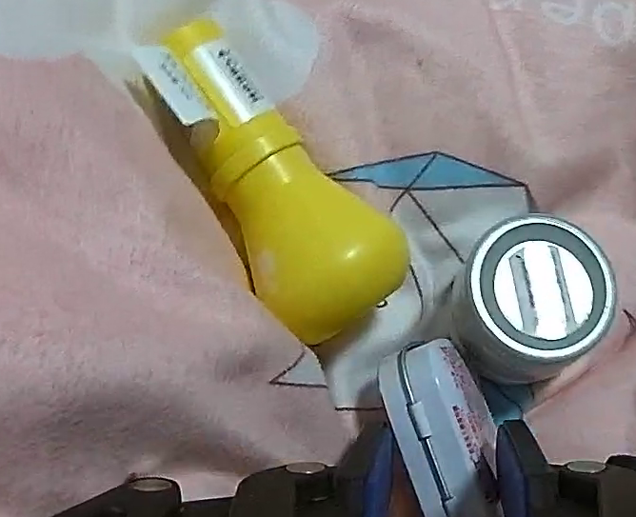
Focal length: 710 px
Which has more distance from the camera: point (162, 59) or point (73, 442)?
point (162, 59)
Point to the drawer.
drawer not found
Where in the image can you see a flat pink-labelled tin?
(445, 461)
Give me the range from the camera to point (63, 172). (in cm) Spell it out.
twelve centimetres
